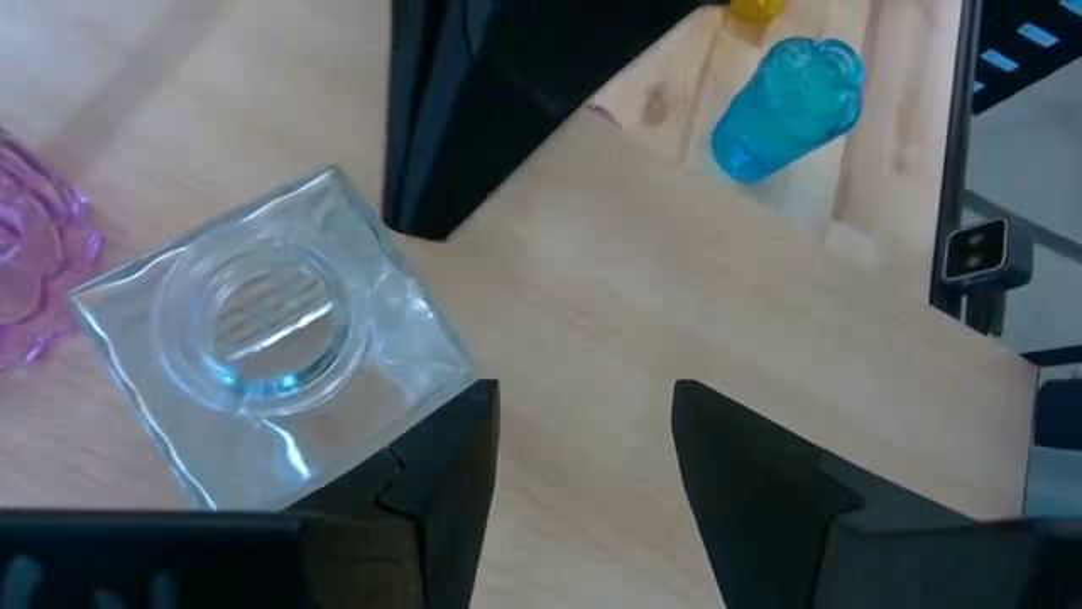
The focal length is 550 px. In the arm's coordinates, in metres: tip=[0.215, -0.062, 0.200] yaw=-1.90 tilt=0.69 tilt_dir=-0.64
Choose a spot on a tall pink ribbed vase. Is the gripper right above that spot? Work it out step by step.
Tall pink ribbed vase: pixel (51, 237)
Going straight down, the gripper lands at: (523, 432)
Offset right in the image ≈ -0.126 m
Offset up in the image ≈ 0.043 m
Image right, in the arm's axes = (cos(yaw), sin(yaw)) = (cos(-1.90), sin(-1.90)) = (-0.323, -0.946)
Image up, in the arm's axes = (-sin(yaw), cos(yaw)) = (0.946, -0.323)
Move = offset right × image right + offset up × image up = -0.126 × (-0.323, -0.946) + 0.043 × (0.946, -0.323) = (0.081, 0.105) m
Goal = tip + move = (0.215, -0.062) + (0.081, 0.105) = (0.296, 0.043) m
Distance to move = √(0.081² + 0.105²) = 0.133 m
Lined up (within 0.02 m)? 0.133 ≥ 0.02, so no
